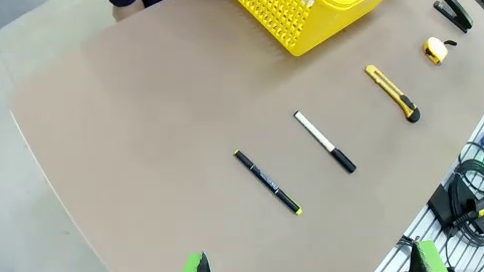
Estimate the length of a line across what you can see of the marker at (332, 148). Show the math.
True size ~ 13.7 cm
Opposite edges: (295, 112), (354, 170)
Size in pixels = sqrt((354 - 295)**2 + (170 - 112)**2) = 83 px
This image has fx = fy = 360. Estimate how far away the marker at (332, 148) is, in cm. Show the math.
Distance = focal length * true size / size in pixels = 360 * 13.7 / 83 = 59.4 cm
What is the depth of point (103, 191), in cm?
46.1
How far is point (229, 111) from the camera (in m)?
0.570
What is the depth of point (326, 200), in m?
0.566
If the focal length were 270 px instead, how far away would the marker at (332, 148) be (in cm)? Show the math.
Distance = focal length * true size / size in pixels = 270 * 13.7 / 83 = 44.6 cm
